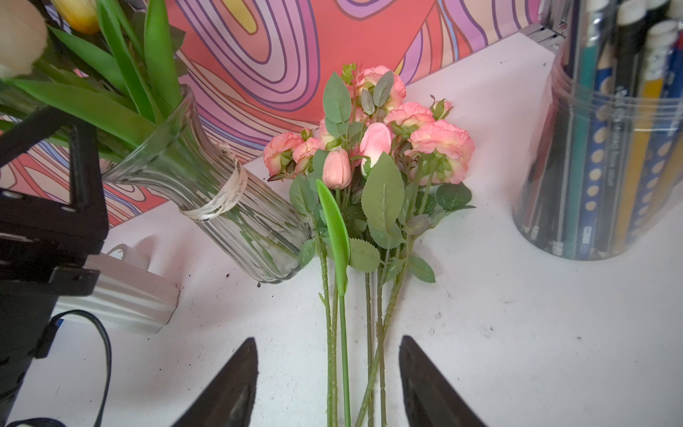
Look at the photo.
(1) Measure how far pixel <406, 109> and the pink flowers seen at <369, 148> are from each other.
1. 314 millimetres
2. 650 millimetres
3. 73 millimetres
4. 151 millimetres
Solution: 3
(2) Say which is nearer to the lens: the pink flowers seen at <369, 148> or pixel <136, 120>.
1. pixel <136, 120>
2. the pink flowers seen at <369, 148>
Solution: 1
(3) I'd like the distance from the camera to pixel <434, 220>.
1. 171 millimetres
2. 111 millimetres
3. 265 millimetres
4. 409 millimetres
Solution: 3
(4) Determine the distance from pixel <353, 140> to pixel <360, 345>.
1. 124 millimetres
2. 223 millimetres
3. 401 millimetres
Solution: 2
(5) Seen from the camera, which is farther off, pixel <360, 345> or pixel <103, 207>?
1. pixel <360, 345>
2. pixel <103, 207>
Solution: 1
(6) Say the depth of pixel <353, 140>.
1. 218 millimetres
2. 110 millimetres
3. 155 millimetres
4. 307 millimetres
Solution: 4
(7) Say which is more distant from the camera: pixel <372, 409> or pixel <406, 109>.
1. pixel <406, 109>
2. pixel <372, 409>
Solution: 1
